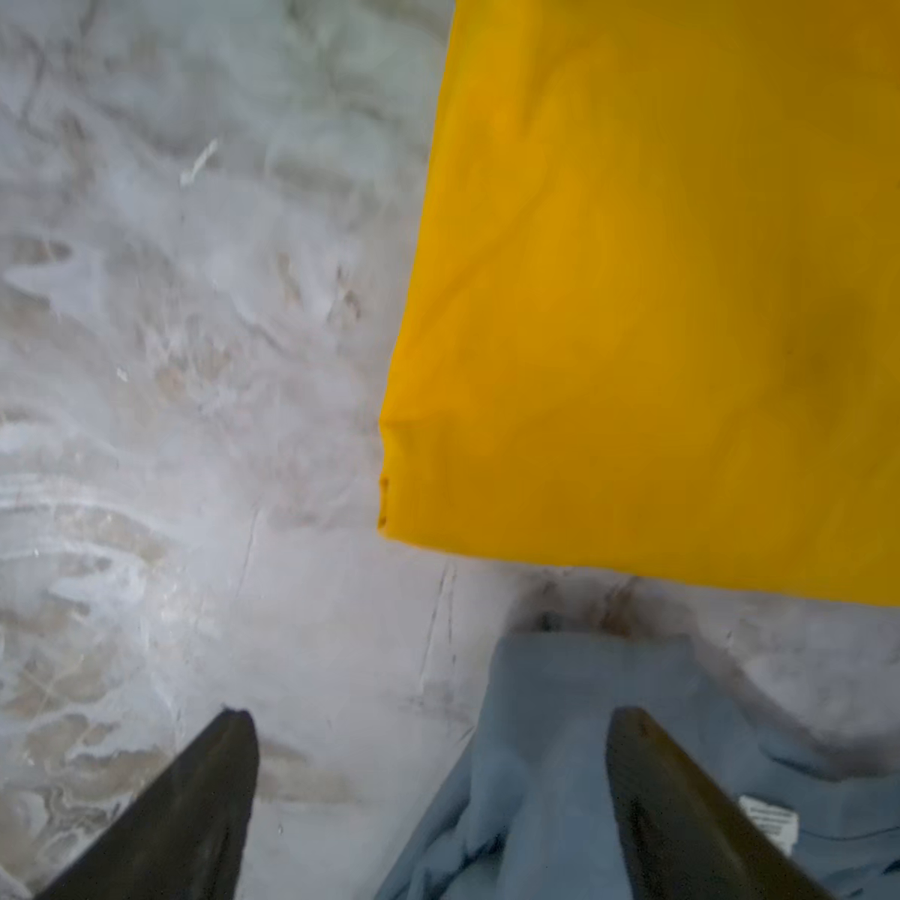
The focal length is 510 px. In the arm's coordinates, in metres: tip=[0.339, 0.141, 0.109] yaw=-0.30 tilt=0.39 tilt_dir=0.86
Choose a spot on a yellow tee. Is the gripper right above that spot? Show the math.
Yellow tee: pixel (738, 312)
Spot straight below the gripper: (397, 565)
Offset right in the picture: about 0.118 m
Offset up in the picture: about 0.086 m
Picture right, in the arm's axes = (cos(yaw), sin(yaw)) = (cos(-0.30), sin(-0.30)) = (0.955, -0.296)
Picture up, in the arm's axes = (-sin(yaw), cos(yaw)) = (0.296, 0.955)
Move = offset right * picture right + offset up * picture up = 0.118 * (0.955, -0.296) + 0.086 * (0.296, 0.955) = (0.138, 0.047) m
Target = tip + move = (0.339, 0.141) + (0.138, 0.047) = (0.477, 0.188) m
Distance to move = sqrt(0.138^2 + 0.047^2) = 0.146 m
Lined up (within 0.02 m)? 0.146 >= 0.02, so no
